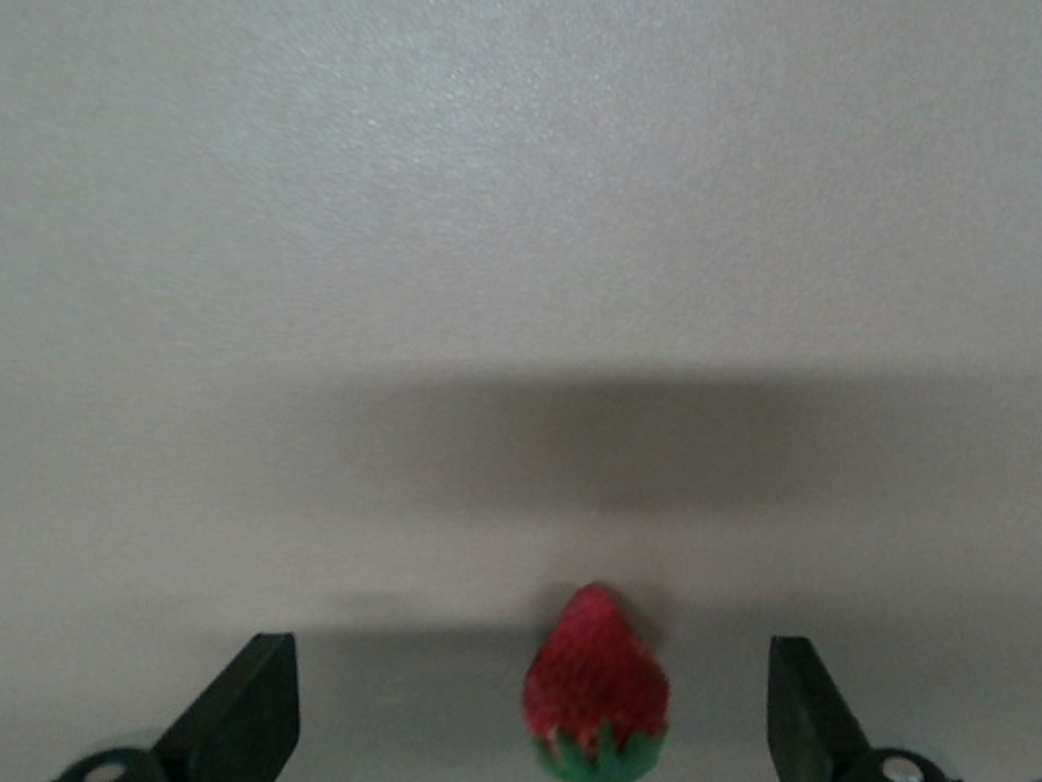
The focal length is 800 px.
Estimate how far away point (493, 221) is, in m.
0.171
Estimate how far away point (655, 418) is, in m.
0.176
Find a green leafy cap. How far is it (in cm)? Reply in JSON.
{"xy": [604, 762], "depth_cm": 15.8}
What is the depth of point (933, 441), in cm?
17.7
